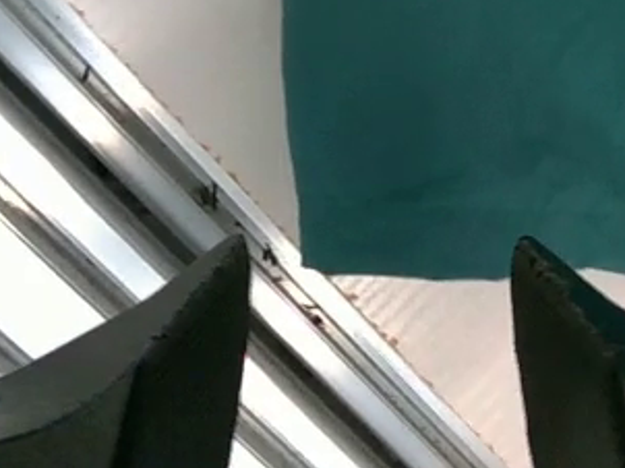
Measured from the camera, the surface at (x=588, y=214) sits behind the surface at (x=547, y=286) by 11.2 centimeters.
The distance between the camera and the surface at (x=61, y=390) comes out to 8.2 centimeters.
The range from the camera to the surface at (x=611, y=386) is 8.8 centimeters.
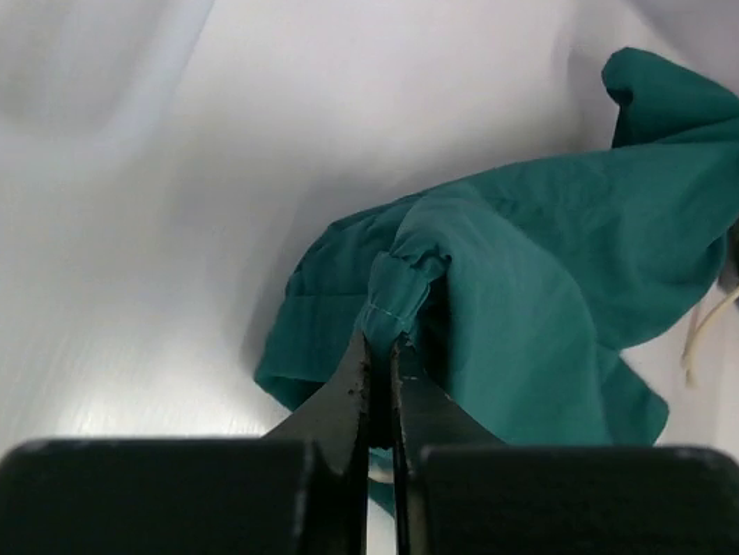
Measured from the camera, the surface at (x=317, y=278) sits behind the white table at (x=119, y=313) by 4.2 centimeters.
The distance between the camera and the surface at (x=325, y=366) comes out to 28.8 centimeters.
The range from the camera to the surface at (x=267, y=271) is 32.1 centimeters.
